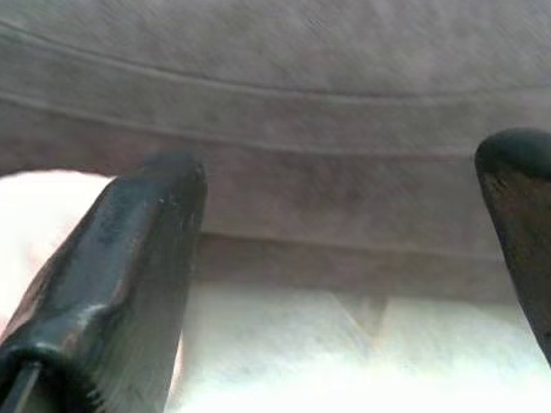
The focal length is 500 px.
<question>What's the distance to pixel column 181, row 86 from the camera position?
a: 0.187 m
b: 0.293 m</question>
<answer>b</answer>
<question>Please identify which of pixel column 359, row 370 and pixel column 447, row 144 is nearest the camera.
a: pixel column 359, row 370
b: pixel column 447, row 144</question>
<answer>b</answer>
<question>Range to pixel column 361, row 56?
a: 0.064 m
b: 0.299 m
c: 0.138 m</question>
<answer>b</answer>
